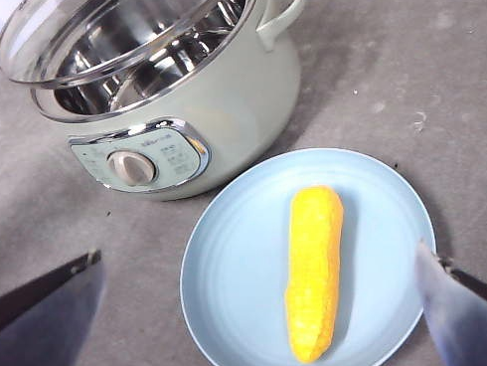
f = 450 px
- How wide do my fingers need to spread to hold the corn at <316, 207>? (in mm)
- 35 millimetres
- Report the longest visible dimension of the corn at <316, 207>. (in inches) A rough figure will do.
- 5 inches
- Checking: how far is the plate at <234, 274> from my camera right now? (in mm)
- 374 millimetres
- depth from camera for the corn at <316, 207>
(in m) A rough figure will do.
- 0.34 metres
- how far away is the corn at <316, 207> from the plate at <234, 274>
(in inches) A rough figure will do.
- 4 inches
